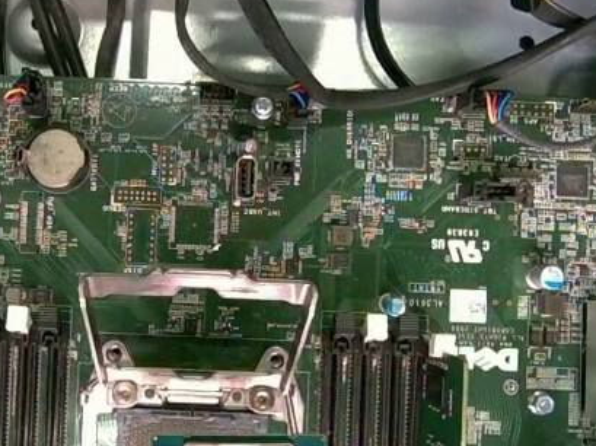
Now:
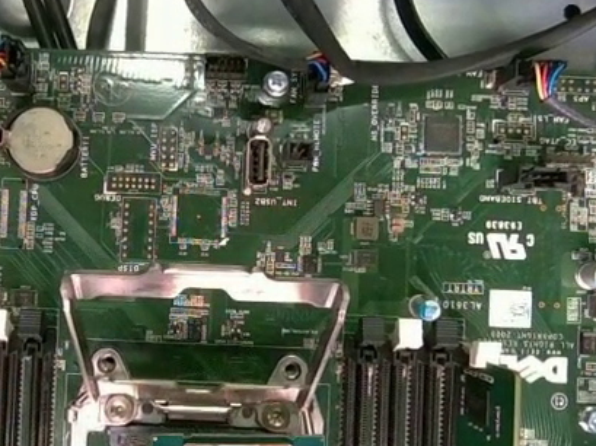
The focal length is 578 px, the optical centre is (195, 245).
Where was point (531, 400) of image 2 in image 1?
[486, 386]
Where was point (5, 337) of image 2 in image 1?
[25, 330]
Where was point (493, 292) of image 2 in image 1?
[453, 291]
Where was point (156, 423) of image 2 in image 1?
[157, 406]
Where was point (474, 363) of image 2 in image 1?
[432, 353]
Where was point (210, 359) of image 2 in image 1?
[204, 350]
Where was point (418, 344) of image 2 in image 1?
[384, 336]
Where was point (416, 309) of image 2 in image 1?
[384, 306]
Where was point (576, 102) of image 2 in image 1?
[526, 124]
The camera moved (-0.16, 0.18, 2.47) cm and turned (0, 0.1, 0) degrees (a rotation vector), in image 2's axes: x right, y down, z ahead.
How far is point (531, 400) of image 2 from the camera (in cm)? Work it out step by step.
In image 1: (486, 386)
Lens distortion: small
With the camera's turn undone = (486, 386) rotated by (0, -0.1, 0) degrees = (485, 386)
Parallax in x = 485 - 531 = -46 px
Pixels from centre = 485 - 195 = 290 px
Depth = (focal length * move right - pixels from centre * move ahead) / parallax = (578 * (-0.16) - 290 * 2.47) / (-46) = (-92.48 - 716.3) / (-46) = -808.78 / (-46) = 17.6 cm
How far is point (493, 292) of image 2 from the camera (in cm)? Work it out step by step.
In image 1: (453, 291)
Lens distortion: small
With the camera's turn undone = (453, 291) rotated by (0, -0.1, 0) degrees = (452, 291)
Parallax in x = 452 - 493 = -41 px
Pixels from centre = 452 - 195 = 257 px
Depth = (focal length * move right - pixels from centre * move ahead) / parallax = (578 * (-0.16) - 257 * 2.47) / (-41) = (-92.48 - 634.79) / (-41) = -727.27 / (-41) = 17.7 cm
